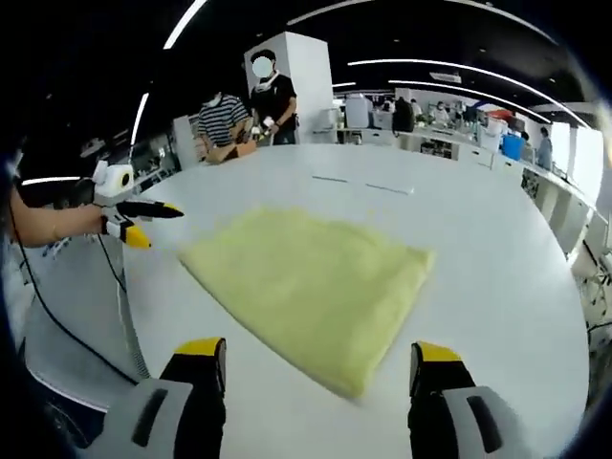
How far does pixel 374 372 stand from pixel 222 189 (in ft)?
2.17

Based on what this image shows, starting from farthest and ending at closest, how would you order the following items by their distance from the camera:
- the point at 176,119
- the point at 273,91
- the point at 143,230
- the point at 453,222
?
the point at 176,119, the point at 273,91, the point at 143,230, the point at 453,222

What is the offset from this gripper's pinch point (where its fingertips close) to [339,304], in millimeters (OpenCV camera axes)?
(15, 3, 74)

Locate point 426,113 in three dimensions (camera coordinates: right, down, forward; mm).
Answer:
(3094, -3701, 4032)

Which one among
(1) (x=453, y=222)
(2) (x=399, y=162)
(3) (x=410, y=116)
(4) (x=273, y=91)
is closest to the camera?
(1) (x=453, y=222)

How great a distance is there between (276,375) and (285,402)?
27 mm

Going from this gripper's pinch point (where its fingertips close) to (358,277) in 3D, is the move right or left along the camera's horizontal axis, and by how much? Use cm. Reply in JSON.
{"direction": "right", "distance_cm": 3.8}

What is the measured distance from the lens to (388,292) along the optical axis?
0.20 meters

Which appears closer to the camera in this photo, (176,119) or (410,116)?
(410,116)

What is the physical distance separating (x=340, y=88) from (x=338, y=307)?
20.519 feet

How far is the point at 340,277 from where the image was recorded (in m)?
0.23

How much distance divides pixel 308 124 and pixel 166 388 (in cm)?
314.9

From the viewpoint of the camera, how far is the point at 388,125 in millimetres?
1894

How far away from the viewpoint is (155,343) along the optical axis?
177mm

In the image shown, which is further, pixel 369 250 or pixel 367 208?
pixel 367 208

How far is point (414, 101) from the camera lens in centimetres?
406.4

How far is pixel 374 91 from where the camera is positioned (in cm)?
427.5

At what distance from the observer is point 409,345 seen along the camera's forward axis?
6.04 inches

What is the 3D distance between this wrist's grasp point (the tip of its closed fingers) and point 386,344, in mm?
70

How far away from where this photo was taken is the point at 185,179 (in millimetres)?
967

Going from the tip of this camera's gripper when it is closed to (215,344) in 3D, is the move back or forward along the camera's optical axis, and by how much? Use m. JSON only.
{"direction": "back", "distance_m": 0.040}

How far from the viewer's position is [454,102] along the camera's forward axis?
3.38m

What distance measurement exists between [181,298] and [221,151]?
4.211ft

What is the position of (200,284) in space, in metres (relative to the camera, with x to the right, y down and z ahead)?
(-0.163, 0.053, 0.254)

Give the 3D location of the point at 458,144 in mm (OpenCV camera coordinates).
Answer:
(1483, -1060, 1497)

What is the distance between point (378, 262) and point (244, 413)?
217 millimetres

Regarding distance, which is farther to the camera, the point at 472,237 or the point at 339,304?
the point at 472,237
